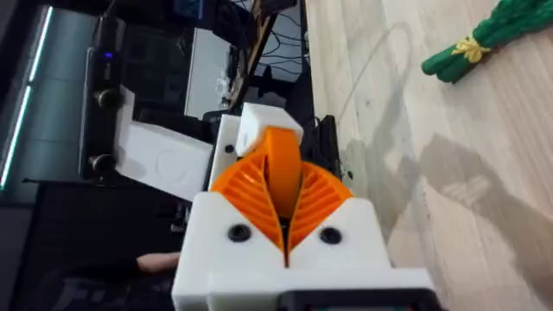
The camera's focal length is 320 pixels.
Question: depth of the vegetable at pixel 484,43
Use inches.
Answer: 10

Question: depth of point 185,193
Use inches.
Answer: 12

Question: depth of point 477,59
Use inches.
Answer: 10

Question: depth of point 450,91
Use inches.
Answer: 11

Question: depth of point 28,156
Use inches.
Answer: 53

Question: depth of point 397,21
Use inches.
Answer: 15

